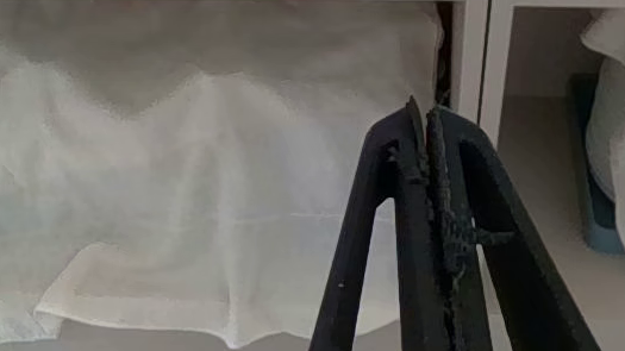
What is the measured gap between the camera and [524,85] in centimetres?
98.3

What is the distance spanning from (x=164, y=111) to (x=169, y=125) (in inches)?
0.58

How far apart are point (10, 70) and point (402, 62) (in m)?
0.397

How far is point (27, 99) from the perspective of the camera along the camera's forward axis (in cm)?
79.9

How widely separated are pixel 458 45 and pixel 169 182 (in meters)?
0.362

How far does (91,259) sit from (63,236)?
4.3cm

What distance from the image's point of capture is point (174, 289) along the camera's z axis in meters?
0.839

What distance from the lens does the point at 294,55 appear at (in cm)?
77.5

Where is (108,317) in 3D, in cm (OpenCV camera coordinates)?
(-21.7, 15.1, 84.7)

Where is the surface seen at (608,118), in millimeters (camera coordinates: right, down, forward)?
(317, -62, 813)

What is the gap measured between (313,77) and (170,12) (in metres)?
0.187

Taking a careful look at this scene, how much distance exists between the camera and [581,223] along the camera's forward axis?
2.829ft

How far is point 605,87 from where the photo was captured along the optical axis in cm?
81.1

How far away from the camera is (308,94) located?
76.1cm

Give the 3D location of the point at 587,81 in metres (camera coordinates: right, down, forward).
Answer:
(0.344, -0.118, 0.951)

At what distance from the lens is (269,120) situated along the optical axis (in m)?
0.763

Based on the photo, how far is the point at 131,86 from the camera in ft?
2.568

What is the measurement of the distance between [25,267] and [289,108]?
14.37 inches
